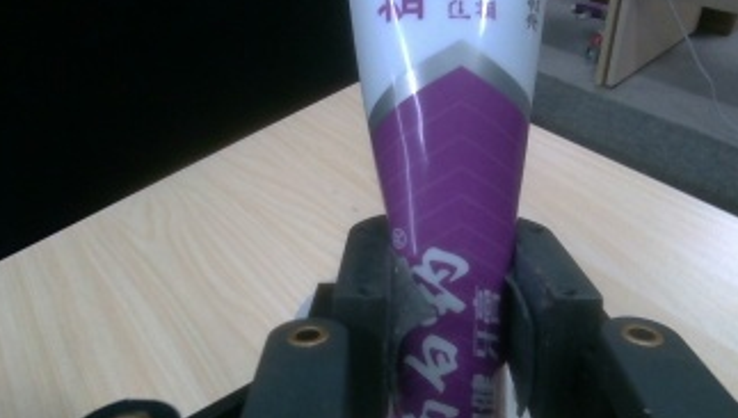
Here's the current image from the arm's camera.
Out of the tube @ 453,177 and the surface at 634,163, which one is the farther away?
the surface at 634,163
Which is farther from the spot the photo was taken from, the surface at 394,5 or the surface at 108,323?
the surface at 108,323
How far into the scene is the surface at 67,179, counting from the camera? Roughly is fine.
560 mm
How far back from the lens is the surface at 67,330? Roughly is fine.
394 mm
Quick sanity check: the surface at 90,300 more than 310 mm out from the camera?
yes
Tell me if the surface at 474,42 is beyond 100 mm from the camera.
no
